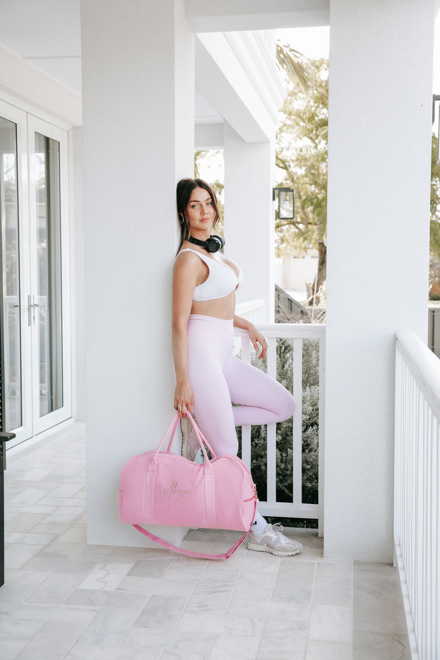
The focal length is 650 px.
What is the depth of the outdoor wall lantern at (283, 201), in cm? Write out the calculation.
Edges: (283, 187), (283, 219)
True size ≈ 34.0 cm
Size in pixels = 219 − 187 = 32 px
Distance from the camera = focal length × true size ÷ size in pixels = 650 × 34.0 ÷ 32 = 690.6 cm
